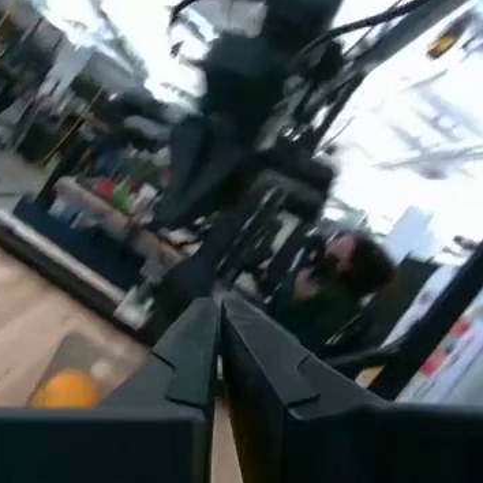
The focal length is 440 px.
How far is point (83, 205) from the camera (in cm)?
179.2
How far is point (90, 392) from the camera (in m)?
0.426
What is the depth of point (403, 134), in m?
4.623
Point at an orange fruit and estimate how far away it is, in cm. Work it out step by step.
Pixel: (67, 392)
Endpoints: (36, 390), (96, 388)
Size in pixels = √((96 - 36)² + (390 - 388)²) = 60 px
True size ≈ 5.6 cm
Depth = focal length × true size / size in pixels = 440 × 5.6 / 60 = 41.1 cm
